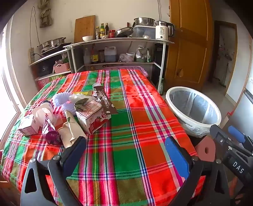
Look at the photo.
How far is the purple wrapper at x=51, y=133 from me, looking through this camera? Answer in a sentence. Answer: The estimated depth of the purple wrapper at x=51, y=133 from the camera is 0.147 m.
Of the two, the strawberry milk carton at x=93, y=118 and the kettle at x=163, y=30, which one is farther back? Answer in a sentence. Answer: Out of the strawberry milk carton at x=93, y=118 and the kettle at x=163, y=30, the one further from the camera is the kettle.
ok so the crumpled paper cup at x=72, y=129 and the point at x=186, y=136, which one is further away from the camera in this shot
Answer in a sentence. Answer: Between the crumpled paper cup at x=72, y=129 and the point at x=186, y=136, the more distant from the lens is the point at x=186, y=136.
